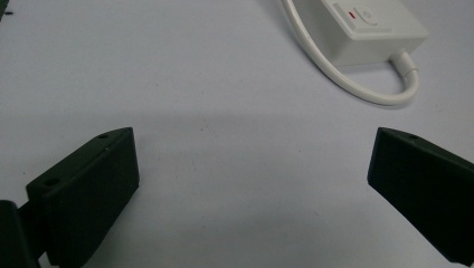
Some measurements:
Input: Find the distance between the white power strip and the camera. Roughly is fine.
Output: The white power strip sits 16 centimetres from the camera.
